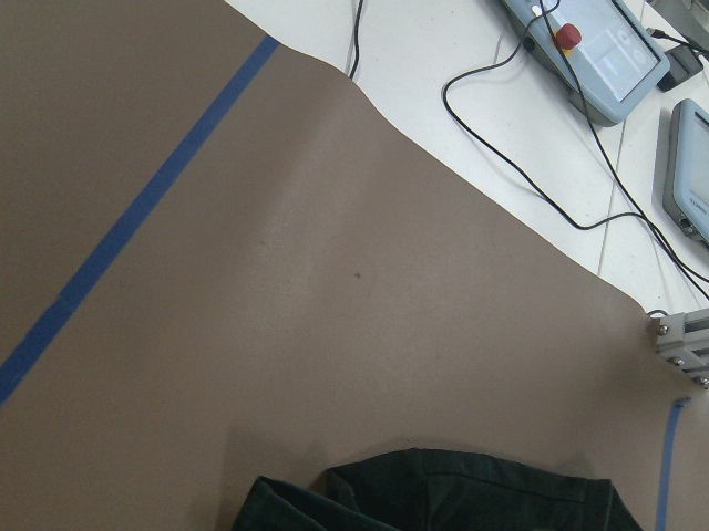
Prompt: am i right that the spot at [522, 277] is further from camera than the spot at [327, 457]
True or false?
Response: true

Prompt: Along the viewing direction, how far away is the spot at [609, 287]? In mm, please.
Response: Roughly 411 millimetres from the viewpoint.

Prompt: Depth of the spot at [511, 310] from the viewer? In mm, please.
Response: Somewhere near 356 millimetres.

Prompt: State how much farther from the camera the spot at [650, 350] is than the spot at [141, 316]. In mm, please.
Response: Approximately 164 millimetres.

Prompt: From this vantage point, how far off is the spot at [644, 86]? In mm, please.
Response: The spot at [644, 86] sits about 695 millimetres away.

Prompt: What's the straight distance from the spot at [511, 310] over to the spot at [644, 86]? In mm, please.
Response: Estimated: 520 millimetres.

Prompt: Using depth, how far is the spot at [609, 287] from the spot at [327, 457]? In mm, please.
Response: The distance is about 274 millimetres.

